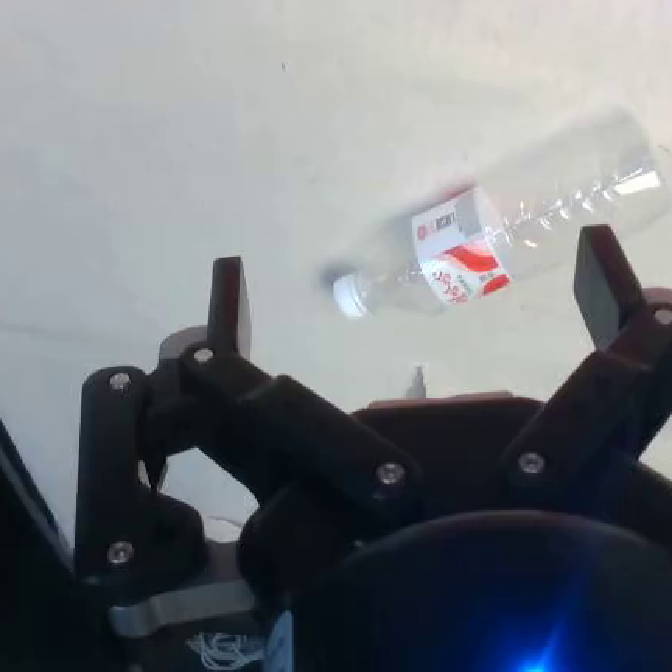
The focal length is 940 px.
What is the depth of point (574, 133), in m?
0.610
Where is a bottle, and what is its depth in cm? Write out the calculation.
Location: (504, 232)
Edges: (334, 297), (658, 155)
Apparent span = √((658 - 334)² + (297 - 155)²) = 354 px
True span ≈ 22.7 cm
Depth = focal length × true span / apparent span = 940 × 22.7 / 354 = 60.3 cm
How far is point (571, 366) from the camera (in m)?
0.790
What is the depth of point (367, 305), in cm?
66.6
